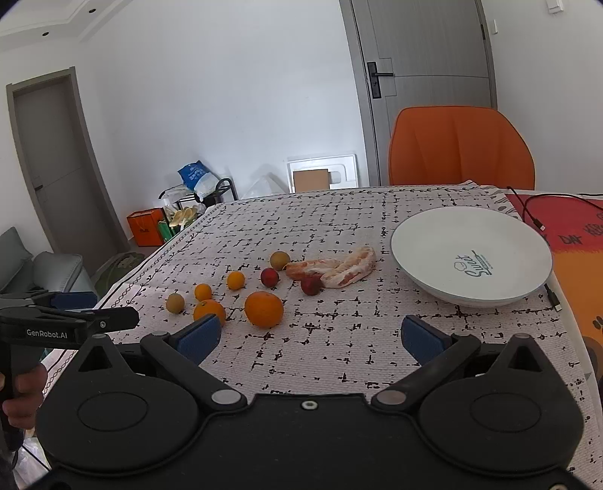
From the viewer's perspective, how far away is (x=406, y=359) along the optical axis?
0.226 meters

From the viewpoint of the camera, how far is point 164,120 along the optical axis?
187.5 centimetres

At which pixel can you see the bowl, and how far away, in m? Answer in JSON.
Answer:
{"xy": [471, 256], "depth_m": 0.320}

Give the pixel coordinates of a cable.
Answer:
[533,219]

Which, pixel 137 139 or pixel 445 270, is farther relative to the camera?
pixel 137 139

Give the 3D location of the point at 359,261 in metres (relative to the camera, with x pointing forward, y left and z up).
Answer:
(0.338, -0.060, -0.015)

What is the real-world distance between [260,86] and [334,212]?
1.544 meters

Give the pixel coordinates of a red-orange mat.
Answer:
(577, 234)

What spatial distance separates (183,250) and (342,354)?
1.267 ft

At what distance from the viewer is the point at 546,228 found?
0.348 metres

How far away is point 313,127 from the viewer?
1.694 m

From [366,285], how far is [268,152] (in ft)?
5.683

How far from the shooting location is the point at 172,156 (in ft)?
6.685

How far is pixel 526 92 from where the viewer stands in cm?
87.8

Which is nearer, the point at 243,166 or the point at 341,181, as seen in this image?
the point at 341,181

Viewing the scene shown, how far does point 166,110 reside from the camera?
1829mm

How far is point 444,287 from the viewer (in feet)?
0.940

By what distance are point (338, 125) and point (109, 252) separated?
242.1 cm

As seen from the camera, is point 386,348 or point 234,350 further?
point 234,350

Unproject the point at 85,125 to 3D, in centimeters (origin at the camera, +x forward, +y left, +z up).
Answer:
(181.1, 211.1, 115.8)
